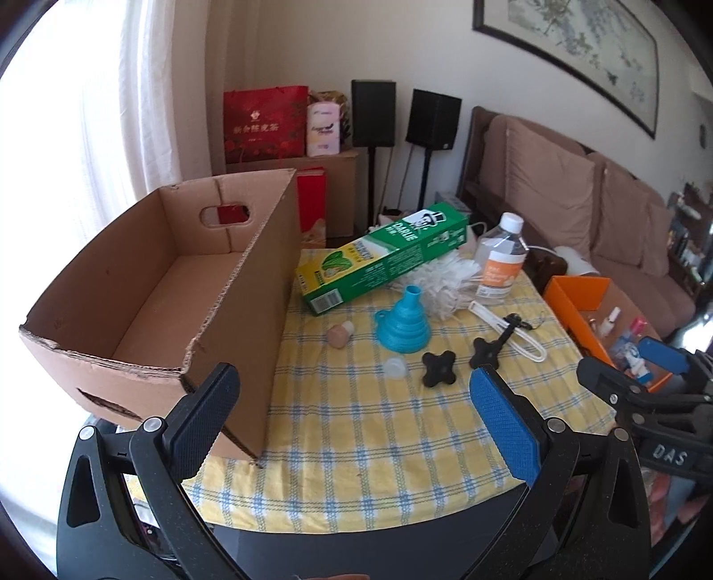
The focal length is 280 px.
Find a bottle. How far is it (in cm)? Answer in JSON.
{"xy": [501, 252], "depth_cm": 31.7}
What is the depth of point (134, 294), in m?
0.315
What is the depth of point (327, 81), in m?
0.827
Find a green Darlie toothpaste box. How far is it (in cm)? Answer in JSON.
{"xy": [338, 276], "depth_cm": 32.3}
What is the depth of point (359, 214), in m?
1.097
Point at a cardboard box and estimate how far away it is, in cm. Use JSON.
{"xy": [340, 167], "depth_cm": 72.6}
